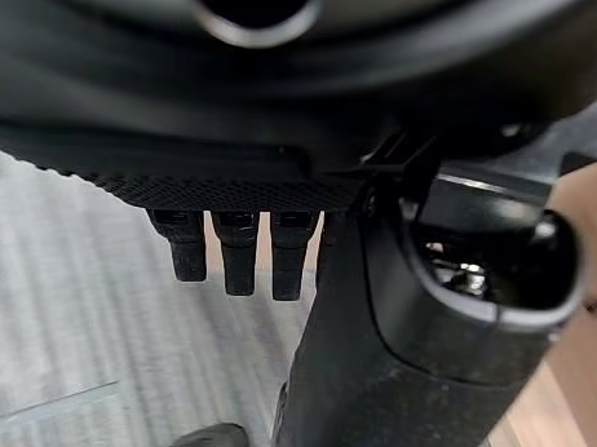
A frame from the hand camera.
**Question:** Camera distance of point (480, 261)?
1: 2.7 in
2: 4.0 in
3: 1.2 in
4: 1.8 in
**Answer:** 1

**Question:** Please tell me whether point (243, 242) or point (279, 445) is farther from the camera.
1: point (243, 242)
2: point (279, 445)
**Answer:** 1

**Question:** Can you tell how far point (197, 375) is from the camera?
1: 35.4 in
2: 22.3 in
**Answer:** 2

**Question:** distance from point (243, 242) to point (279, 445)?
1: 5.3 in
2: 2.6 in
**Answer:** 2

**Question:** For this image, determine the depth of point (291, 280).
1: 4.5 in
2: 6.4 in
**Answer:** 2

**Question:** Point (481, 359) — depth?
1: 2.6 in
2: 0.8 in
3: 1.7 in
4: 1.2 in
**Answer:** 1

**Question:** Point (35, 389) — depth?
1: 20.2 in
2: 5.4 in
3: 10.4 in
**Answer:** 1

